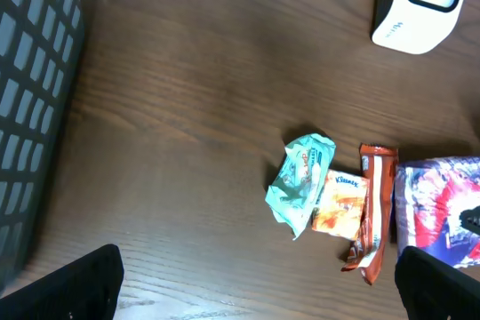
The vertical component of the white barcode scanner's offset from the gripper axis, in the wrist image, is 2.8 inches up.
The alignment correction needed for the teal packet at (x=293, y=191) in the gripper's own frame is 1.6 inches right and 3.8 inches down.
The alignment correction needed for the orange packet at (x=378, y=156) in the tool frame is 5.9 inches right and 3.2 inches down.
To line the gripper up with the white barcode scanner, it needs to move 7.4 inches right.
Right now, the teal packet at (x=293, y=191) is 8.8 inches from the gripper tips.
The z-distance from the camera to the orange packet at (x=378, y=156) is 14.1 inches.
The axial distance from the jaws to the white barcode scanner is 12.3 inches.
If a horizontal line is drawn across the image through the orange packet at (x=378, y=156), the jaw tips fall below it.
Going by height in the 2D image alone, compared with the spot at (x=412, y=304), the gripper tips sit higher.
